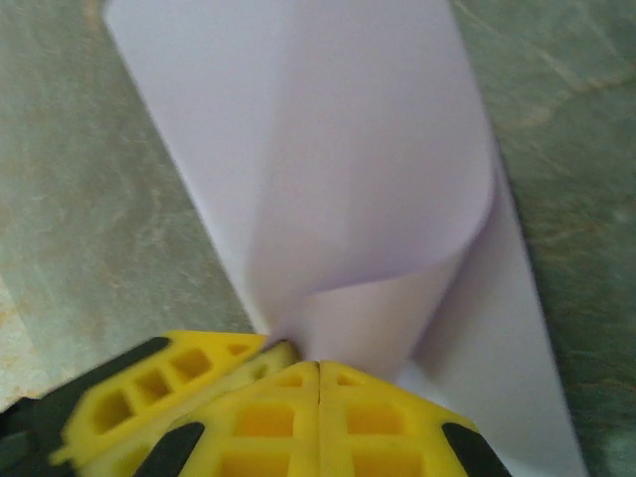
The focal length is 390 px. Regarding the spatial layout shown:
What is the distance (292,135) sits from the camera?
0.101 meters

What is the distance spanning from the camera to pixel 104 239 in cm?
21.8

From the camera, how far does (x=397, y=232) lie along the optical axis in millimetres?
90

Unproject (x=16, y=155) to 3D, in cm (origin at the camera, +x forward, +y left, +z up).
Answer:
(28.2, 22.4, 5.8)

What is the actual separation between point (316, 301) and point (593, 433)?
0.069m

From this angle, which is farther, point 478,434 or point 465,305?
point 465,305

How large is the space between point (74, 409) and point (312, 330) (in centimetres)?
6.7

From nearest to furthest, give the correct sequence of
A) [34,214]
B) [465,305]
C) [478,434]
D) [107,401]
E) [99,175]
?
1. [478,434]
2. [465,305]
3. [107,401]
4. [99,175]
5. [34,214]

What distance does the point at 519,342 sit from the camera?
0.259 ft

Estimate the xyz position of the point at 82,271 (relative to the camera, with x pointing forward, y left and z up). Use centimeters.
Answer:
(26.8, 16.6, -2.5)

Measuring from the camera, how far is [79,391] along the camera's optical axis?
0.109 metres

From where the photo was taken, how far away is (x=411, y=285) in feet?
0.296

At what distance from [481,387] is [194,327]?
13.2cm

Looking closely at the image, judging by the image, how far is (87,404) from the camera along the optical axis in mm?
103

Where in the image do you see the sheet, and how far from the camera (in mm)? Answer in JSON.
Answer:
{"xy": [348, 149], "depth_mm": 91}

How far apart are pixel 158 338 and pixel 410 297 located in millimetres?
83

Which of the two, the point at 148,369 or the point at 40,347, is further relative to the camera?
the point at 40,347

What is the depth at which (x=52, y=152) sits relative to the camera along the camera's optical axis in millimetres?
228
